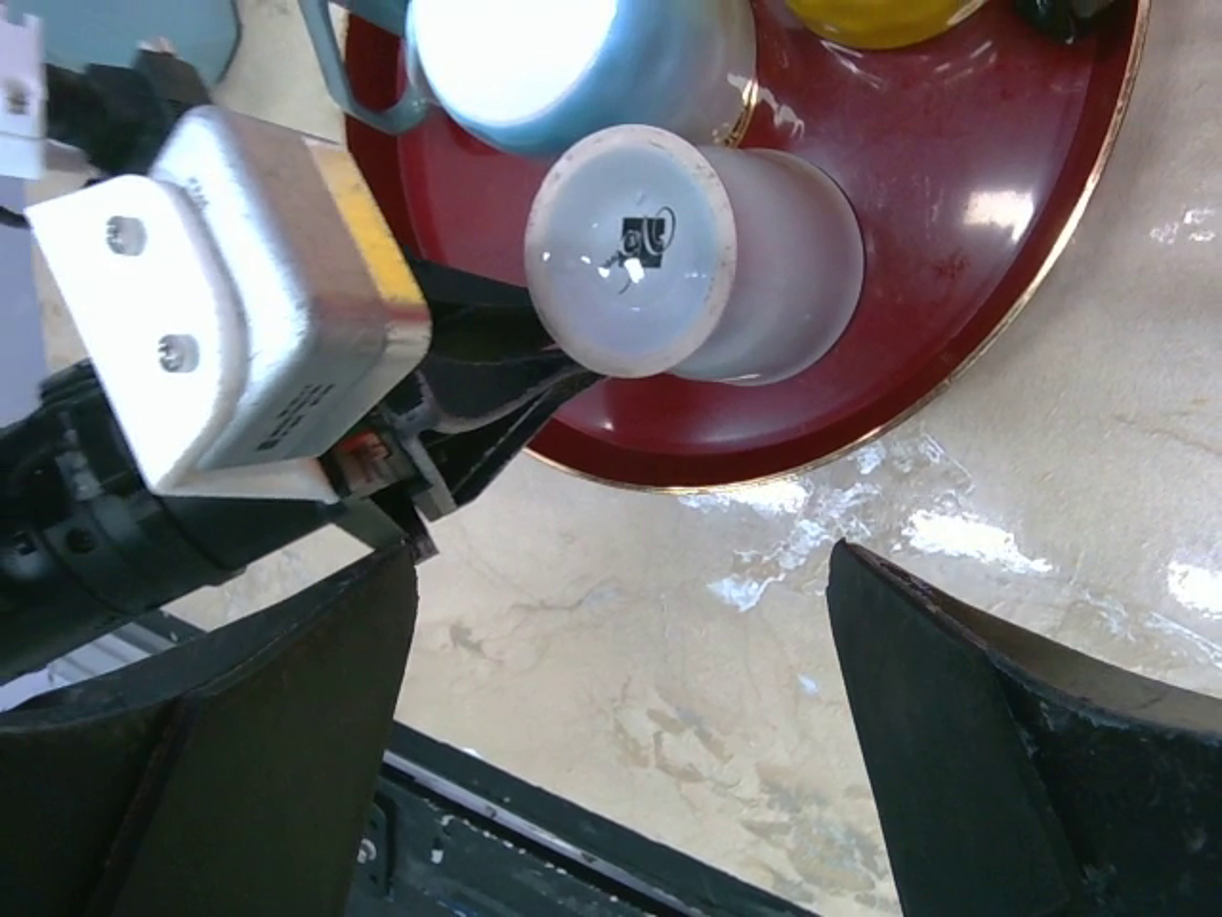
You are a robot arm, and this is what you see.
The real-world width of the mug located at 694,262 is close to 63 mm.
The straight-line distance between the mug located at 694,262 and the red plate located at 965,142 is 119 mm.
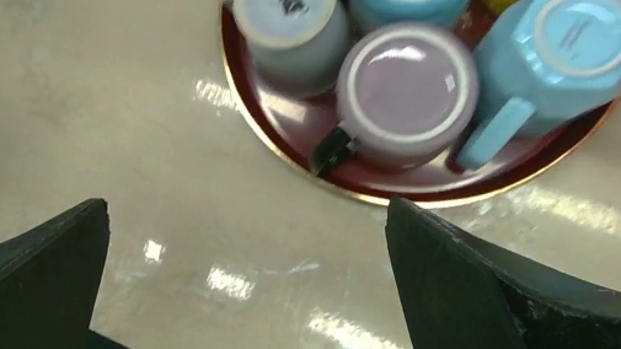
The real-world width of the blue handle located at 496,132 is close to 19 mm.
